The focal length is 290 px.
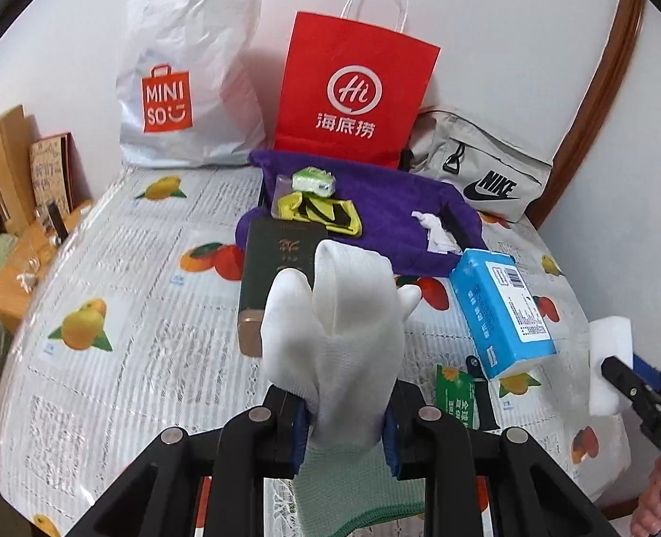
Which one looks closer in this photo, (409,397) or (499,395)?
(409,397)

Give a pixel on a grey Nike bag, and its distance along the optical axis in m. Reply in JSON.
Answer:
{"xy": [485, 169], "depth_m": 0.479}

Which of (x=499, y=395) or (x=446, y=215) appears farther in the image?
(x=446, y=215)

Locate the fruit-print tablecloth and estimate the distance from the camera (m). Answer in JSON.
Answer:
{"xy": [134, 315], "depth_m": 0.241}

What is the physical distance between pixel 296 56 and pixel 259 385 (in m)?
0.443

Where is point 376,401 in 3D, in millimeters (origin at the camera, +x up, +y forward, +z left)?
(-43, 87, -15)

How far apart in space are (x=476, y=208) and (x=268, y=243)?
466 mm

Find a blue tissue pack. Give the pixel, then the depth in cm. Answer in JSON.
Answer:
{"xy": [502, 311], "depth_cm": 27.7}

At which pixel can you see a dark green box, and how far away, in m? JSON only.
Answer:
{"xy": [266, 260], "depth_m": 0.246}

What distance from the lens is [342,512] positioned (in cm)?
8.9

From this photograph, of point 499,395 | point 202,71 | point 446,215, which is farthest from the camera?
point 446,215

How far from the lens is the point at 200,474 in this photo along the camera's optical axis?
6.0 cm

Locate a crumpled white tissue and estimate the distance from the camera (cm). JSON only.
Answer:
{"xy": [435, 233], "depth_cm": 40.9}

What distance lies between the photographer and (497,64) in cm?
43.9

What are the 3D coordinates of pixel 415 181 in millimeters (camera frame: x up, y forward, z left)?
(158, 492, -151)

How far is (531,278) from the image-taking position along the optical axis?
0.440 metres

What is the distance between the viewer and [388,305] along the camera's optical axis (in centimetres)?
9.3

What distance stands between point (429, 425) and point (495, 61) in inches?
27.45

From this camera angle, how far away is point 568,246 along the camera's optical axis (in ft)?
1.945

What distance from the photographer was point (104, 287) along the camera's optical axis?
0.821ft

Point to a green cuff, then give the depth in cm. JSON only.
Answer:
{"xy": [348, 500], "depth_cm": 9.1}

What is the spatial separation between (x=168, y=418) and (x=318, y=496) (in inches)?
6.42

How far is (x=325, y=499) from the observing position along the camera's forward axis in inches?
3.60
